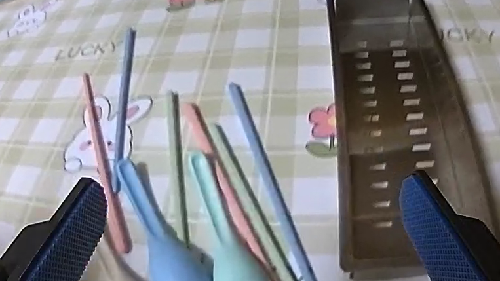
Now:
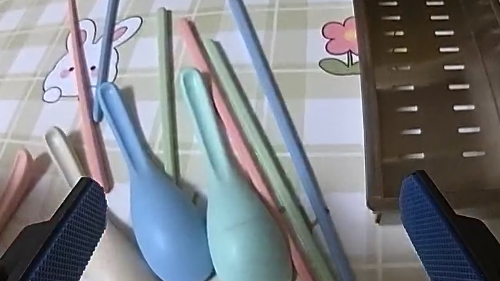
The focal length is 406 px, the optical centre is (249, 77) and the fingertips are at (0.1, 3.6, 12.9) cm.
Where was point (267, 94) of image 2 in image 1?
[261, 172]
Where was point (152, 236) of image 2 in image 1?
out of view
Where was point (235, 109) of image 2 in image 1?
[235, 184]
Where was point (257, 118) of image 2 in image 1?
[253, 193]
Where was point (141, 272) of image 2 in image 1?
out of view
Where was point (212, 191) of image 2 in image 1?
[217, 253]
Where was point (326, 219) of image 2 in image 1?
[310, 276]
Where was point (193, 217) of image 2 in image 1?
[201, 273]
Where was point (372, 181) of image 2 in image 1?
[345, 241]
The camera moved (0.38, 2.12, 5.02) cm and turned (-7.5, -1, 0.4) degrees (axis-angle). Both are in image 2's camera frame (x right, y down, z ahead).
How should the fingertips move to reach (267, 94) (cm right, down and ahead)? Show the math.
In image 1: (261, 172)
Lens distortion: too large to triangulate
Estimated depth ≈ 25.5 cm
Right of the camera = (x - centre x) × depth / focal length = (267 - 249) × 25.5 / 406 = 1.1 cm
Down from the camera = (y - centre y) × depth / focal length = (94 - 77) × 25.5 / 406 = 1.1 cm
From the fingertips = (right, down, depth) - fingertips = (1.1, 1.1, 25.5) - (0.1, 3.6, 12.9) = (1.0, -2.5, 12.6) cm
Is that point where the fingertips would close? no
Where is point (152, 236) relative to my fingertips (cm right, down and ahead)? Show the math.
In image 1: out of view, so can't triangulate
Estimated depth ≈ 18.8 cm
Right of the camera ≈ -4.8 cm
Down from the camera ≈ 8.0 cm
From the fingertips = (right, down, depth) - fingertips = (-4.8, 8.0, 18.8) - (0.1, 3.6, 12.9) = (-4.9, 4.4, 5.9) cm
Is that point where the fingertips would close? no
